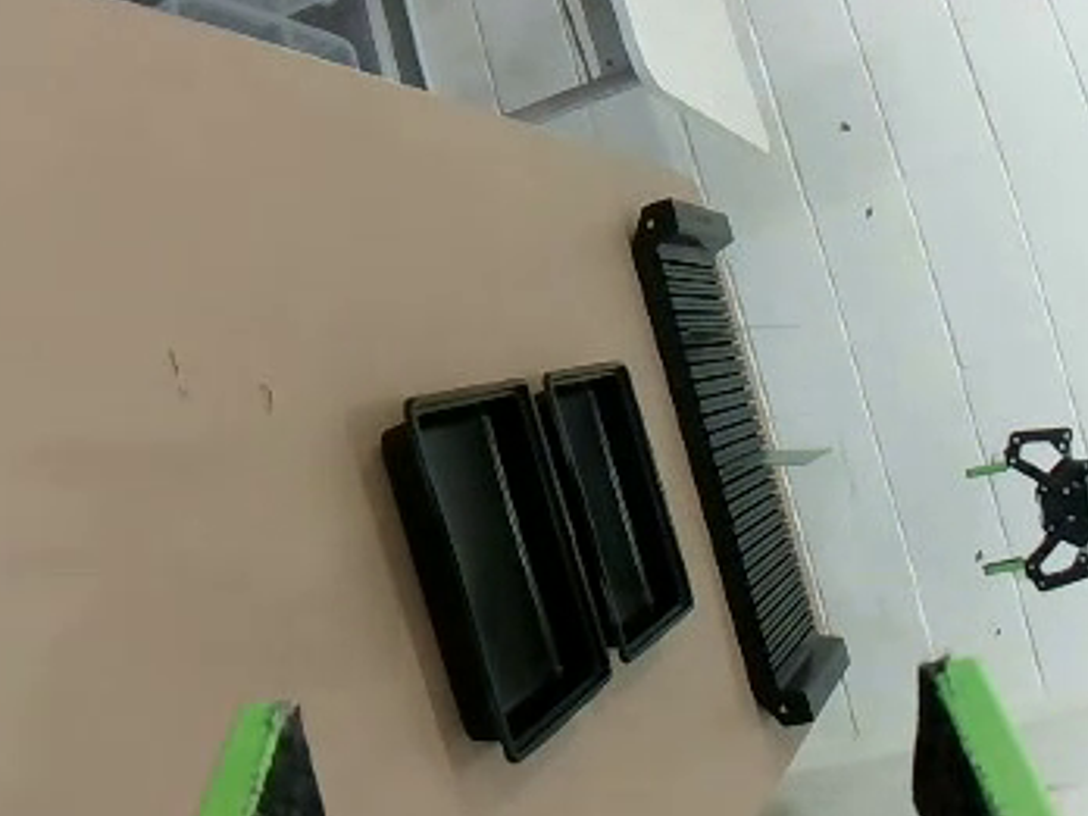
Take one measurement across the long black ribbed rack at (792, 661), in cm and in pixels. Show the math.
True size ≈ 48.0 cm
Opposite edges: (669, 200), (812, 718)
Size in pixels = sqrt((812 - 669)^2 + (718 - 200)^2) = 537 px
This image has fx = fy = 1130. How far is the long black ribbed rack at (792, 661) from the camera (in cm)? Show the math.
Depth = focal length * true size / size in pixels = 1130 * 48.0 / 537 = 101.0 cm
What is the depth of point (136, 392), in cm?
41.4
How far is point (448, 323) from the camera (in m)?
0.661
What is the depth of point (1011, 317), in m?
1.975
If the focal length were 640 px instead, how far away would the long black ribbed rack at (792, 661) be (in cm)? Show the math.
Depth = focal length * true size / size in pixels = 640 * 48.0 / 537 = 57.2 cm
